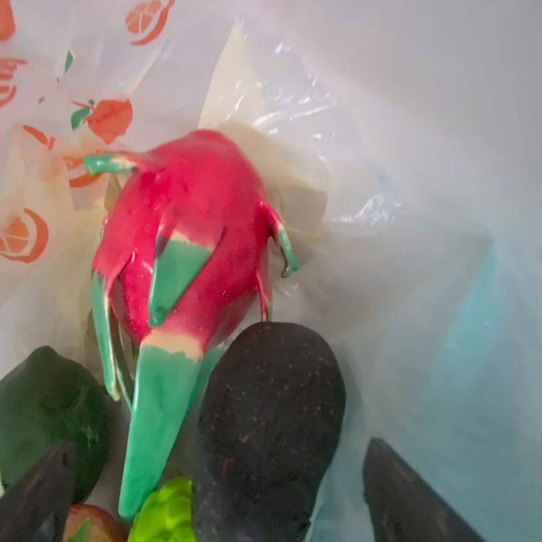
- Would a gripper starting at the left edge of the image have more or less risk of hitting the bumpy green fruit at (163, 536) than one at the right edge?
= more
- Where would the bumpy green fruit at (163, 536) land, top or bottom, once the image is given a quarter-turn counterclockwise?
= bottom
